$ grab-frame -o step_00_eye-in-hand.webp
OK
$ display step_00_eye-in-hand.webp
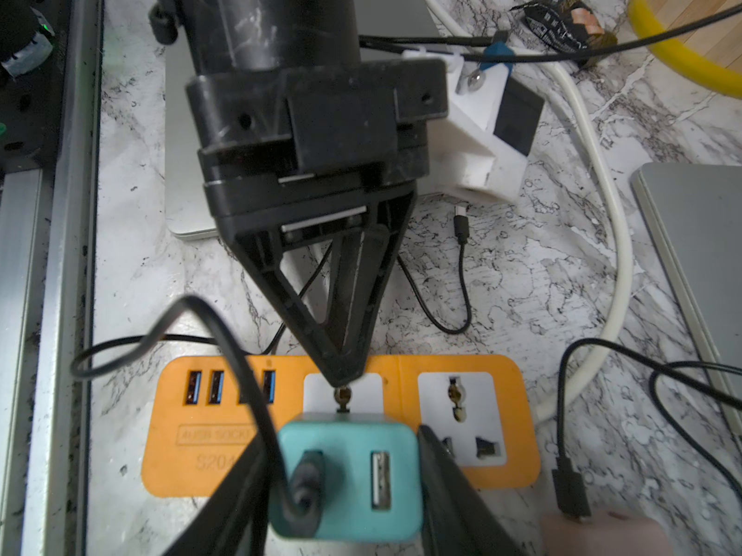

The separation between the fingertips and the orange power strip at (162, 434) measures 8 cm.
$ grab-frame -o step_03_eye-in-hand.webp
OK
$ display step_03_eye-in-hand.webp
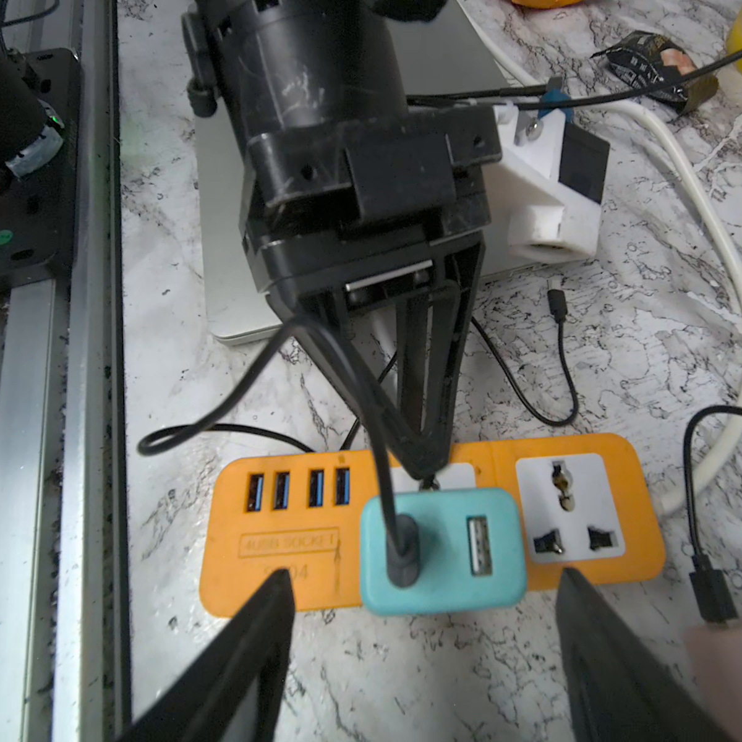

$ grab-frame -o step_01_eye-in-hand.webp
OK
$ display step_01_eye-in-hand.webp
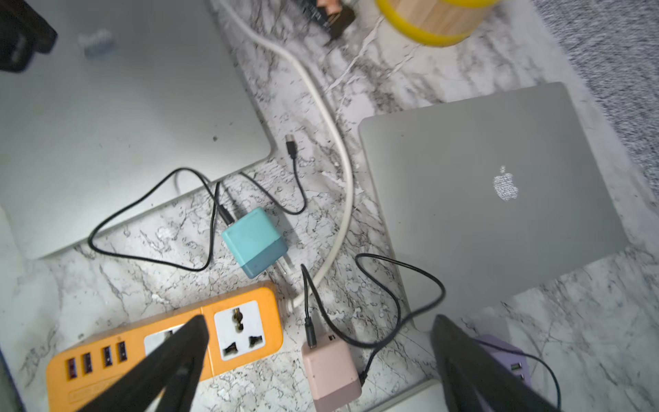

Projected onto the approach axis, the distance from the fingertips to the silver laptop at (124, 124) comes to 15 cm.
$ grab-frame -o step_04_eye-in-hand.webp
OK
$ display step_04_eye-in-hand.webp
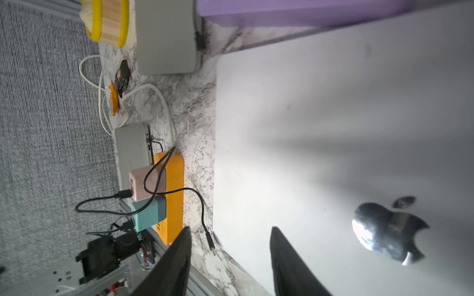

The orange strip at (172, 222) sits 29 cm from the camera.
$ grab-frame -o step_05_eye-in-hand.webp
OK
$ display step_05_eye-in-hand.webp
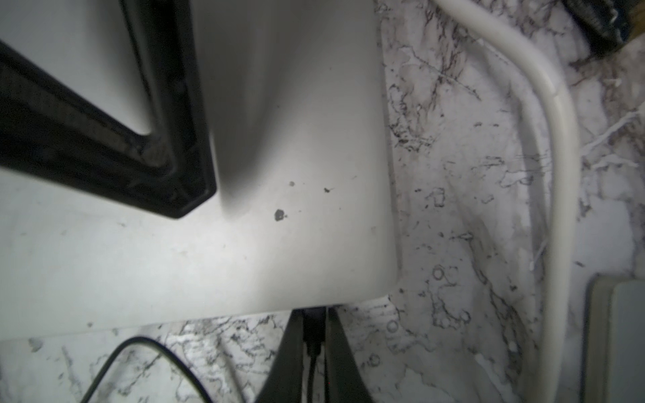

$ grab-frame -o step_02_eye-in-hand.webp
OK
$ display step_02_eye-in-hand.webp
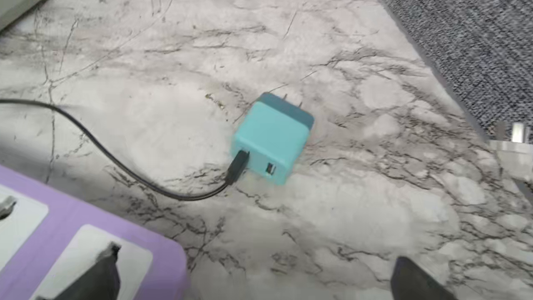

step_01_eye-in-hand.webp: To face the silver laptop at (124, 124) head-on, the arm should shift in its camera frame up.
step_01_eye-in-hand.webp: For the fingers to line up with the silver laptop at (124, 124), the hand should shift 18 cm to the left.
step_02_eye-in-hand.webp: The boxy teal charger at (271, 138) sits 9 cm from the gripper's fingertips.
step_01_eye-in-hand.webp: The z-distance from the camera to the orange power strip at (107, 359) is 16 cm.
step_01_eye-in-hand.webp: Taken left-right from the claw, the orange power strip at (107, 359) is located 15 cm to the left.
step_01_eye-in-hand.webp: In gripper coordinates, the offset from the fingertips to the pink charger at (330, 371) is 1 cm to the right, 12 cm down and 5 cm forward.
